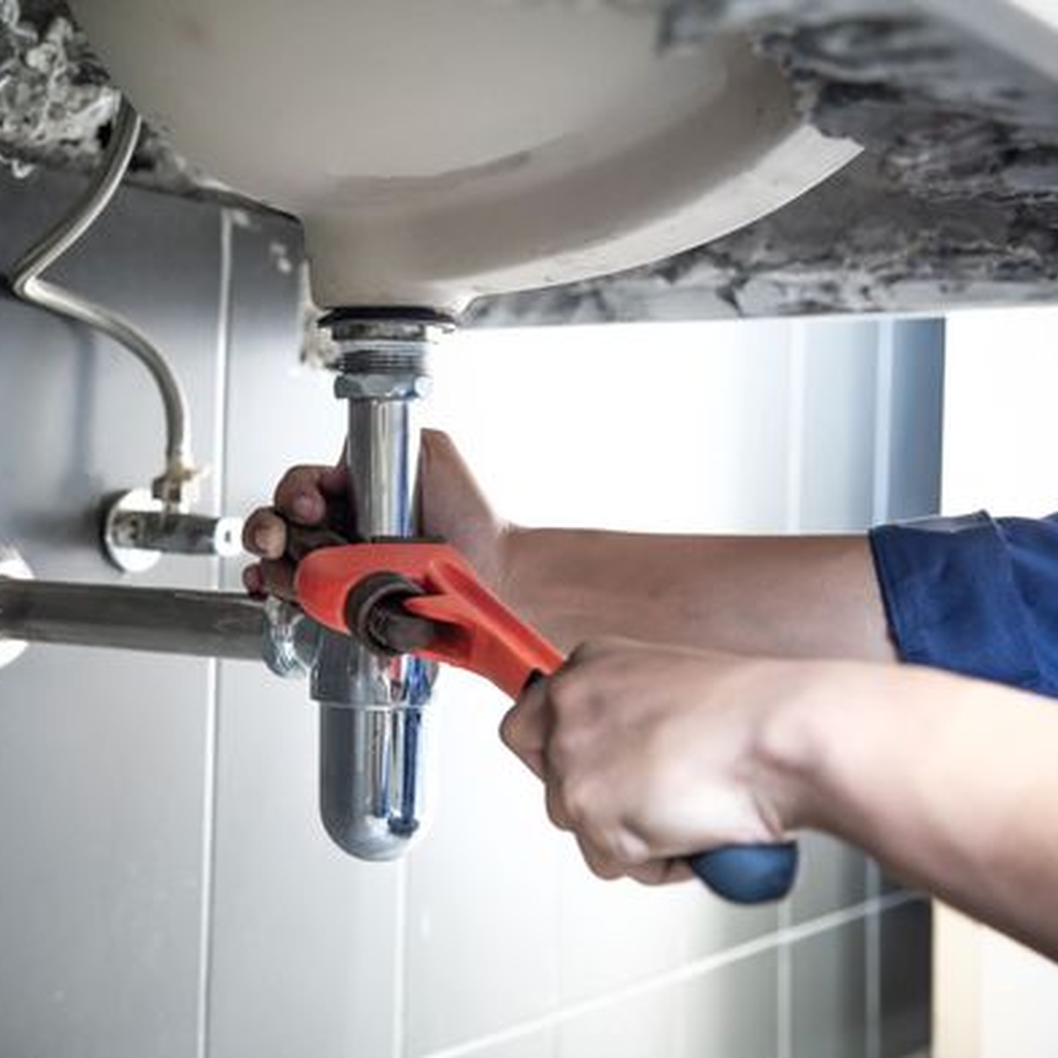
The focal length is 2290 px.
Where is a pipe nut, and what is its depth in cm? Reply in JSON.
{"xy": [383, 386], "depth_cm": 100.2}
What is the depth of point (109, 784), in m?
1.249
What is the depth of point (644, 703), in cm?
80.3
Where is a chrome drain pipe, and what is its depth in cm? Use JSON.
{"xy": [345, 666], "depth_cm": 97.5}
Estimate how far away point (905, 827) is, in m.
0.768
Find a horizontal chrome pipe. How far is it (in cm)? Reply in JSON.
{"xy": [103, 617], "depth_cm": 109.8}
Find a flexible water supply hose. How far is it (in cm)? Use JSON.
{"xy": [109, 319], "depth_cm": 119.0}
